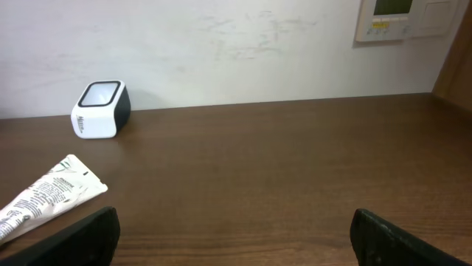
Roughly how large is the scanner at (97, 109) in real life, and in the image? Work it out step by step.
Real span ~ 11.9 cm
Edge pixels: (72, 111), (130, 107)
Apparent span = sqrt((130 - 72)**2 + (111 - 107)**2) = 58 px
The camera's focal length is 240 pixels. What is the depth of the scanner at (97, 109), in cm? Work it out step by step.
Distance = focal length * real span / apparent span = 240 * 11.9 / 58 = 49.2 cm
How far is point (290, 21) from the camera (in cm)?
53.0
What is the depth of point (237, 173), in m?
0.385
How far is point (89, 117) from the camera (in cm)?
47.7
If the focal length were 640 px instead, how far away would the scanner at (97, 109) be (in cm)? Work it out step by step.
Distance = focal length * real span / apparent span = 640 * 11.9 / 58 = 131.3 cm
